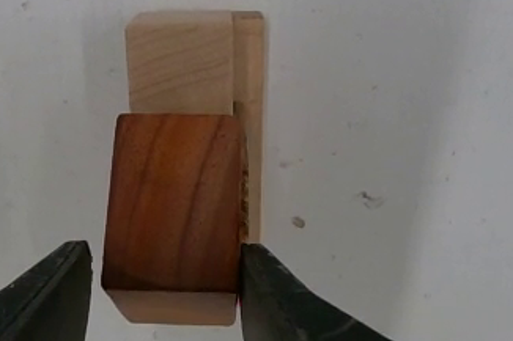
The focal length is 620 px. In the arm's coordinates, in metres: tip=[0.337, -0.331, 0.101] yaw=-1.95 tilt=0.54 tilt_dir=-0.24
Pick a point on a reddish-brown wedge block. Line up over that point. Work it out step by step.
Reddish-brown wedge block: at (173, 216)
Spot straight below the gripper: (159, 256)
Error right in the image ≈ 0.004 m
Error up in the image ≈ 0.011 m
Image right, in the arm's axes = (cos(yaw), sin(yaw)) = (cos(-1.95), sin(-1.95)) = (-0.370, -0.929)
Image up, in the arm's axes = (-sin(yaw), cos(yaw)) = (0.929, -0.370)
Move = error right × image right + error up × image up = 0.004 × (-0.370, -0.929) + 0.011 × (0.929, -0.370) = (0.009, -0.008) m
New position = tip + move = (0.337, -0.331) + (0.009, -0.008) = (0.346, -0.339) m
Length of the move = √(0.009² + (-0.008)²) = 0.012 m
Lined up already (within 0.02 m)? 0.012 < 0.02, so yes
